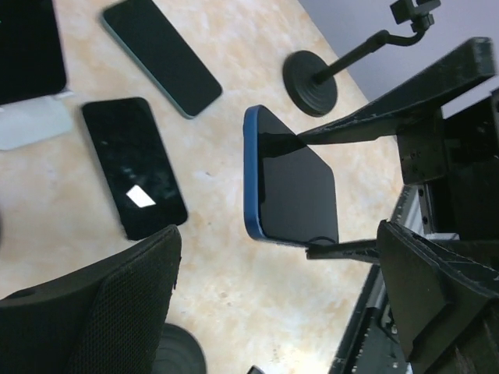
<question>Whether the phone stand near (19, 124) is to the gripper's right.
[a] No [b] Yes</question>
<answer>[a] No</answer>
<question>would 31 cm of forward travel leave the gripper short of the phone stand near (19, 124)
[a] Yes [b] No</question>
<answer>[b] No</answer>
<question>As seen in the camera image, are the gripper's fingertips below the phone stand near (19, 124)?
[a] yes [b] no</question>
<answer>[a] yes</answer>
